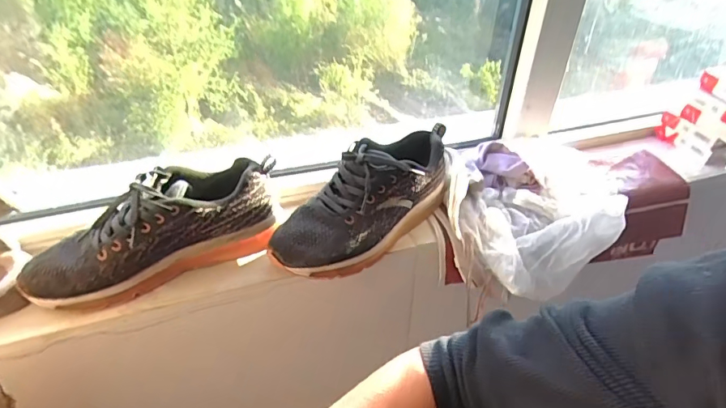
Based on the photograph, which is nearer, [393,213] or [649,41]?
[393,213]

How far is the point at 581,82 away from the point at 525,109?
138 mm

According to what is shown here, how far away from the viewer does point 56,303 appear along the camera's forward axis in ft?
1.395

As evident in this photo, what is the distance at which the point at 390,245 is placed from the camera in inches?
20.46

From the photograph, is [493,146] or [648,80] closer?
[493,146]

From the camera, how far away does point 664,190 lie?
64.5 centimetres

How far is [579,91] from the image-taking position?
2.369ft

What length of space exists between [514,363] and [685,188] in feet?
1.744

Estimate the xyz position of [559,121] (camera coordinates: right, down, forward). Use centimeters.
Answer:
(30.5, -12.9, 70.5)

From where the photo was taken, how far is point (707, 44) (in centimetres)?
73.3

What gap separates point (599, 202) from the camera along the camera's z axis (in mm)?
530

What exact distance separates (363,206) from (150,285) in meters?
0.232

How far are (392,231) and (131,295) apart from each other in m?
0.277

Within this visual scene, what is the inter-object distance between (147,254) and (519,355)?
34.1 centimetres

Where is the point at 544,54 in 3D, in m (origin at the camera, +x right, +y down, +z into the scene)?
(0.244, -0.200, 0.608)

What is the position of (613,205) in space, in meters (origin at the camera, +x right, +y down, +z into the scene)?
(0.288, 0.001, 0.522)

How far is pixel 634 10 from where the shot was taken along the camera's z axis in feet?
2.126

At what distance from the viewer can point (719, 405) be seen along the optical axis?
0.637 ft

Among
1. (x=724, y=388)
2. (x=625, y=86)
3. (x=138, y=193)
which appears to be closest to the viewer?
(x=724, y=388)

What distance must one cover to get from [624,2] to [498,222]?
1.205ft

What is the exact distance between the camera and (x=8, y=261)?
0.464 meters

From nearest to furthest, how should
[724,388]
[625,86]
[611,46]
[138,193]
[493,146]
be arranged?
[724,388] → [138,193] → [493,146] → [611,46] → [625,86]

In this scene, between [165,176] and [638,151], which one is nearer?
[165,176]
